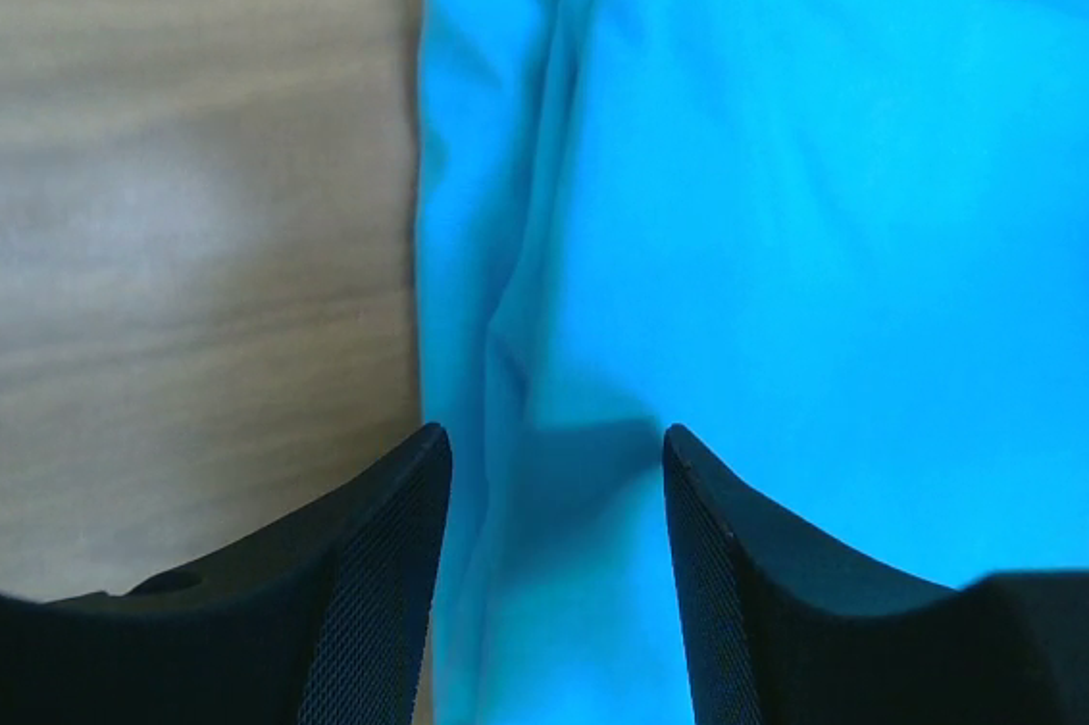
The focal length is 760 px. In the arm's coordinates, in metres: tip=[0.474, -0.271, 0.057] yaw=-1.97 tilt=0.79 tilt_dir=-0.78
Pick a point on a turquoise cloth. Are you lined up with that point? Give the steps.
Turquoise cloth: at (803, 193)
Where the gripper would land if it went straight down: (548, 440)
Offset right in the picture: about 0.063 m
Offset up in the picture: about 0.051 m
Picture right, in the arm's axes = (cos(yaw), sin(yaw)) = (cos(-1.97), sin(-1.97)) = (-0.389, -0.921)
Picture up, in the arm's axes = (-sin(yaw), cos(yaw)) = (0.921, -0.389)
Move = offset right * picture right + offset up * picture up = 0.063 * (-0.389, -0.921) + 0.051 * (0.921, -0.389) = (0.022, -0.078) m
New position = tip + move = (0.474, -0.271) + (0.022, -0.078) = (0.496, -0.349) m
Distance to move = sqrt(0.022^2 + (-0.078)^2) = 0.081 m
Lined up (within 0.02 m)? 0.081 >= 0.02, so no
